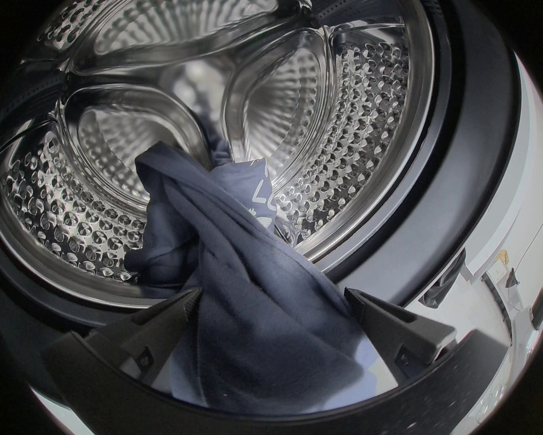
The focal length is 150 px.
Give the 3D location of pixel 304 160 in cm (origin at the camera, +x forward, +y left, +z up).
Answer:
(31.7, -7.4, 12.9)

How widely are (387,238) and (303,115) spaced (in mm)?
302

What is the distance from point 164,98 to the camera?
138mm

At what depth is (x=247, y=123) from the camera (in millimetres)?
217

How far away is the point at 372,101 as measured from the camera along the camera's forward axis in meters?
0.171

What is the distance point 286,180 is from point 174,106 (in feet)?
0.850

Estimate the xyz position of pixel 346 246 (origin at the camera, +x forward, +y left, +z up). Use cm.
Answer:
(11.5, -6.3, -2.5)

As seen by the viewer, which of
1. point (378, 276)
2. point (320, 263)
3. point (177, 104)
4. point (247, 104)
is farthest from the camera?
point (247, 104)

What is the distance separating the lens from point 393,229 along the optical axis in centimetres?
9.5

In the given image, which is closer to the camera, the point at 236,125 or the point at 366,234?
the point at 366,234

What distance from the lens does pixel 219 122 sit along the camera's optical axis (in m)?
0.191

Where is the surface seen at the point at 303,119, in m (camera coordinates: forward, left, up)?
(0.285, -0.069, 0.217)

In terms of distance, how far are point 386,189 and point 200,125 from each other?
246 millimetres

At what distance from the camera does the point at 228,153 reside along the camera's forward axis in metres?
0.231

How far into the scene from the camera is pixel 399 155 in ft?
0.329

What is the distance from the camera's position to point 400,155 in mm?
99

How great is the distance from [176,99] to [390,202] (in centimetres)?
27.9

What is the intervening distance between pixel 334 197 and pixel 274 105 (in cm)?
20.0

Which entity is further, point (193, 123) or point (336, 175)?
point (336, 175)

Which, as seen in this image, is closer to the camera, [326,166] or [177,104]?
[177,104]

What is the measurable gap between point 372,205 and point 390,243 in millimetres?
35

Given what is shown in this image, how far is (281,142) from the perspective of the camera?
11.67 inches

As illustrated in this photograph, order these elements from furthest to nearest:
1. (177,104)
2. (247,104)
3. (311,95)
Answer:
(311,95) → (247,104) → (177,104)
